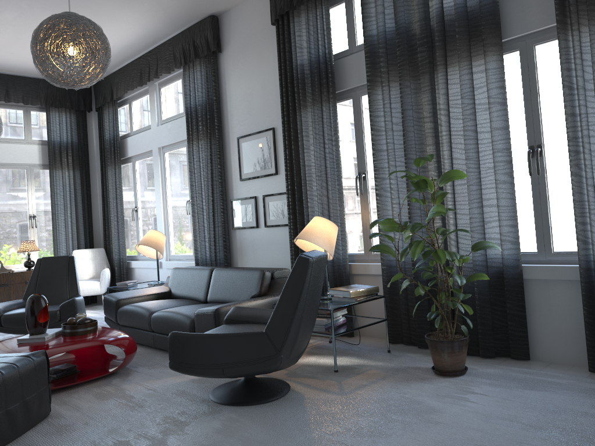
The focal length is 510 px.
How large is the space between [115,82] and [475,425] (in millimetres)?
6482

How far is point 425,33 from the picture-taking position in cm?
369

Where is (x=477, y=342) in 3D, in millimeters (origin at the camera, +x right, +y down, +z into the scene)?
(1207, 937, 3444)

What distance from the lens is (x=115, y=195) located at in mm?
7339

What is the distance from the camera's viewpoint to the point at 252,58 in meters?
5.26

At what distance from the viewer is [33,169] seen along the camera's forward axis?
24.0ft

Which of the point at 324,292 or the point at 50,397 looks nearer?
the point at 50,397

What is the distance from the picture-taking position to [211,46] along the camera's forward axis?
5599 mm

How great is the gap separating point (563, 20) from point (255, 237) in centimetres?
335

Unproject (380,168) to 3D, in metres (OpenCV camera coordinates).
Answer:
(0.64, -0.26, 4.00)

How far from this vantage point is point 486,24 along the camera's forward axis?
3.40 metres

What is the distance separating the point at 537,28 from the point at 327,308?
222 cm

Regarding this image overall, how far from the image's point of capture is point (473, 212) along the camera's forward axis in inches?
135

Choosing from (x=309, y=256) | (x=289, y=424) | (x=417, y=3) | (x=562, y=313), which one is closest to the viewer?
(x=289, y=424)

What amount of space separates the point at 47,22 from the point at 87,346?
2.14 metres

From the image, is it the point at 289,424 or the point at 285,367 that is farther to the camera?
the point at 285,367

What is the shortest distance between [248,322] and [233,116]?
2786 millimetres

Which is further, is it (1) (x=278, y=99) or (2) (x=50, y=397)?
(1) (x=278, y=99)

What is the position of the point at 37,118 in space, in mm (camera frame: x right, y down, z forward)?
(-3740, -1203, 7405)

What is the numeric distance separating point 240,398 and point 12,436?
1.15 metres

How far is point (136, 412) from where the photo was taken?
2839 millimetres

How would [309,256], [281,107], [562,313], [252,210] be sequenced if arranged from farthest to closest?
[252,210]
[281,107]
[562,313]
[309,256]

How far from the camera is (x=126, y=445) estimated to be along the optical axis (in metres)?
2.42
